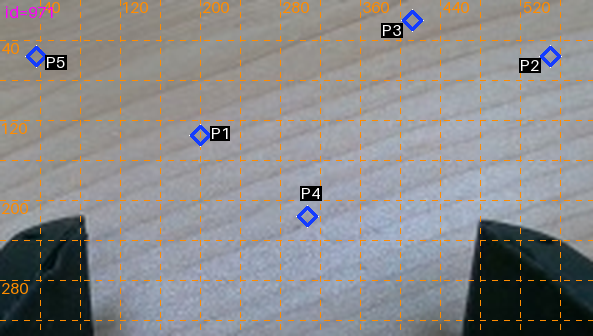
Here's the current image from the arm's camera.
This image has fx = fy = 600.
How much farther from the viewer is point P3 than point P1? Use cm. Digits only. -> 2.7
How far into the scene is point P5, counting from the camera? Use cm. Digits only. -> 13.6
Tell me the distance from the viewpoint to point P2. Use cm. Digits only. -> 15.2
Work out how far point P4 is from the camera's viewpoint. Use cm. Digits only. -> 11.9
